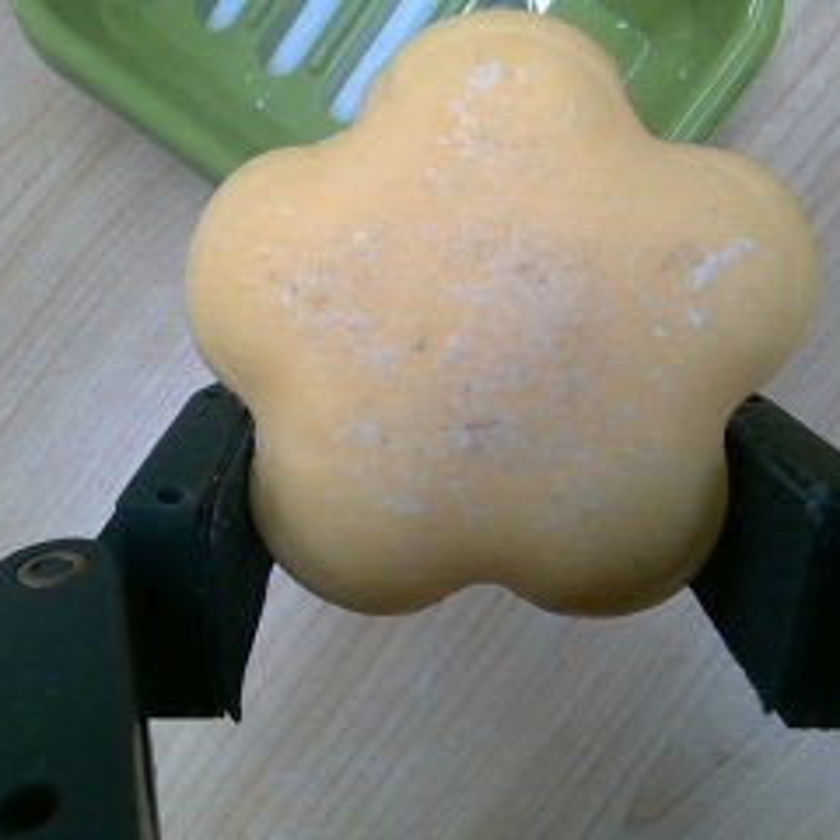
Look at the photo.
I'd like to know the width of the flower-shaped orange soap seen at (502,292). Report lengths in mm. 53
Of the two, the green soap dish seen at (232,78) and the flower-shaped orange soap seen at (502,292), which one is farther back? green soap dish
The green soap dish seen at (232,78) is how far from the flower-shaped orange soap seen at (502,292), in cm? 12.6
